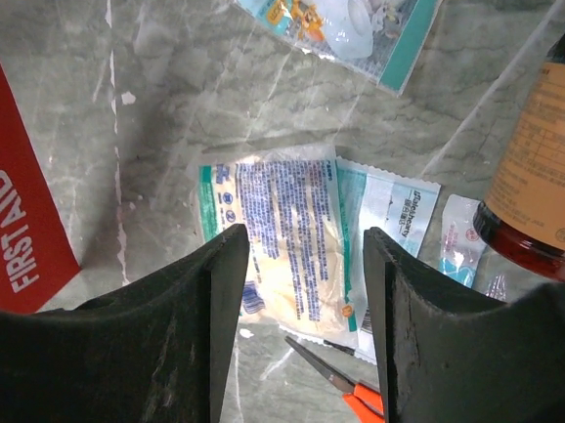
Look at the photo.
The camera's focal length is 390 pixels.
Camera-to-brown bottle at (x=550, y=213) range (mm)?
111

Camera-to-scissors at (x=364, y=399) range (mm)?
206

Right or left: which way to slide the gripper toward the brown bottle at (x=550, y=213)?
right

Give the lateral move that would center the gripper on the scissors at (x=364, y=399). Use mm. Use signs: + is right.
+27

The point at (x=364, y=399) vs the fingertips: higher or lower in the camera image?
lower

